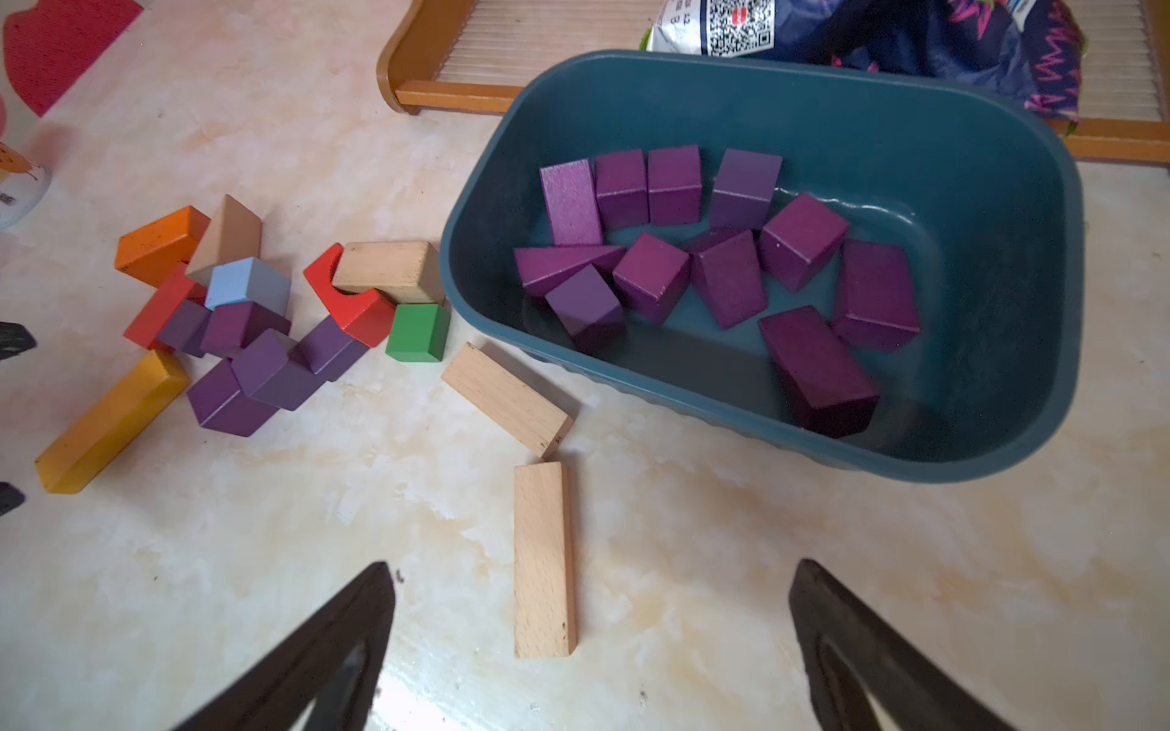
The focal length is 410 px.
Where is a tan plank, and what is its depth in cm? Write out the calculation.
Location: (544, 557)
Opposite edges: (514, 561), (572, 559)
Size in the image = √((572 - 514)² + (561 - 559)²) = 58 px
Real size ≈ 2.7 cm
Depth = focal length · real size / size in the image = 410 · 2.7 / 58 = 19.1 cm
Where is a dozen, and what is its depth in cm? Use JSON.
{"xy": [728, 271], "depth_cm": 20.8}
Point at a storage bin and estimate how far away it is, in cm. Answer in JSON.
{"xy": [1012, 406], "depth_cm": 13.9}
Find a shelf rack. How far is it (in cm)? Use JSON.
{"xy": [442, 95], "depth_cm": 30.4}
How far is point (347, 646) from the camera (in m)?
0.081
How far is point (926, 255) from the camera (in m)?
0.214
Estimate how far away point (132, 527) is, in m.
0.248
